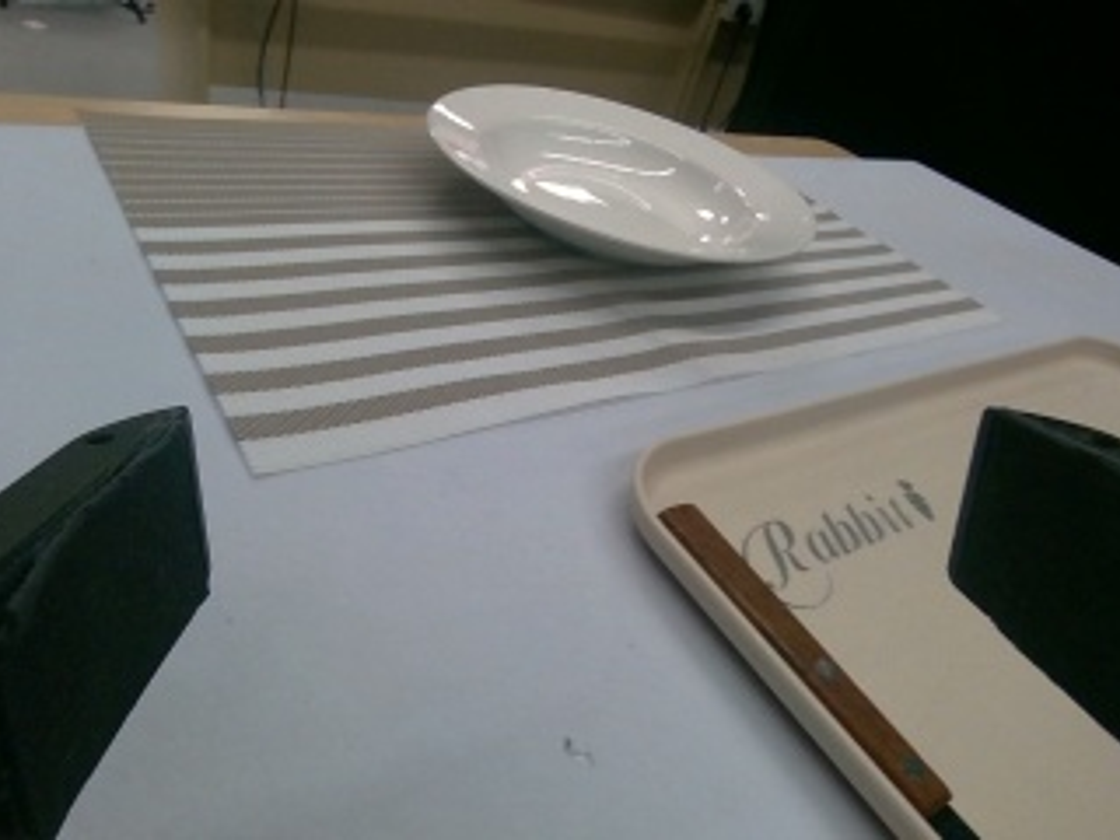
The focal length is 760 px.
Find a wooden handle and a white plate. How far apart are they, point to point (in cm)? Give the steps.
Wooden handle: pixel (684, 519), depth ≈ 22.4 cm
White plate: pixel (607, 173), depth ≈ 46.2 cm
Gap in the image plane ≈ 18.0 cm
Depth gap = 46.2 − 22.4 = 23.8 cm
Straight-line distance = √(gap in the image plane² + depth gap²) = √(18.0² + 23.8²) = 29.8 cm
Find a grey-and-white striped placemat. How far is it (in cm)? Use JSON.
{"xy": [397, 323], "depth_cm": 29.6}
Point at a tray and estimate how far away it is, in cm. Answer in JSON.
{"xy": [824, 481], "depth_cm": 27.5}
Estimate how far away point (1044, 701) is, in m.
0.219
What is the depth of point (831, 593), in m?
0.231
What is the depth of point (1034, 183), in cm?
102.7
